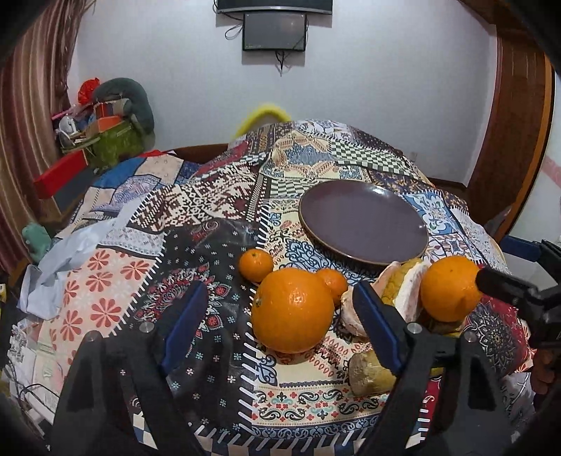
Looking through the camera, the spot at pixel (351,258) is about 22.3 cm away.
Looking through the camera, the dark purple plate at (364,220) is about 30.1 cm away.
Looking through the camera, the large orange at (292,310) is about 13.1 cm away.
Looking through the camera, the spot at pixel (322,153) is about 56.3 cm away.
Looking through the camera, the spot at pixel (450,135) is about 141.4 cm away.
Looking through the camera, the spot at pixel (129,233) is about 27.0 cm away.
